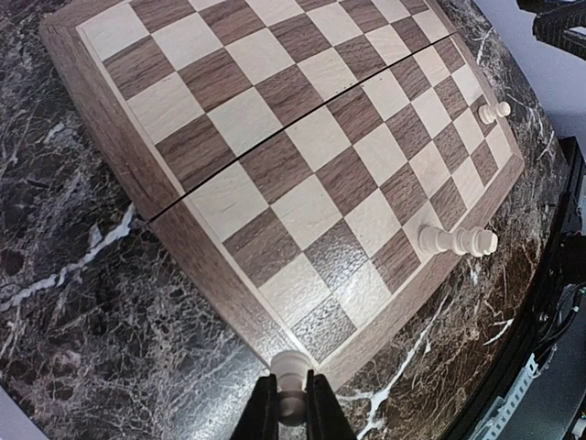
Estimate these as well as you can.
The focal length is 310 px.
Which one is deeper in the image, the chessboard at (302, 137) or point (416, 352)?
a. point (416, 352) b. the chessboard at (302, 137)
a
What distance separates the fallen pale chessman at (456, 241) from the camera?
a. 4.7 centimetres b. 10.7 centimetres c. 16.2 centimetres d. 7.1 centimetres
c
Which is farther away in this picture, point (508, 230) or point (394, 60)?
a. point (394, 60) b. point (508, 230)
b
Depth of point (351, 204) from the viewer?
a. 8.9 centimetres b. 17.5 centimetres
b
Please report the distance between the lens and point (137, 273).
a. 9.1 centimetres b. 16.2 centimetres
b
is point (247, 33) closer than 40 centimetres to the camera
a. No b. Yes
b
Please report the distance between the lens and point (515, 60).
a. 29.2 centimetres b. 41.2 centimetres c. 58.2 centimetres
a
